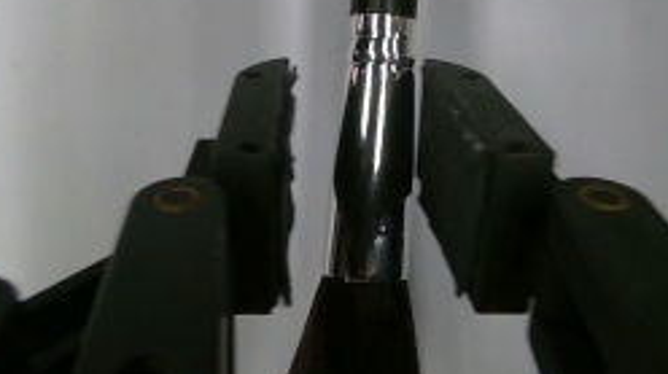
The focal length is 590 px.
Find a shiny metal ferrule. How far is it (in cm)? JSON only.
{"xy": [367, 256], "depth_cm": 9.0}
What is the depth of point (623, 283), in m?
0.057
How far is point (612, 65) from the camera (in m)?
0.130
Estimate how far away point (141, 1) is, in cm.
14.0
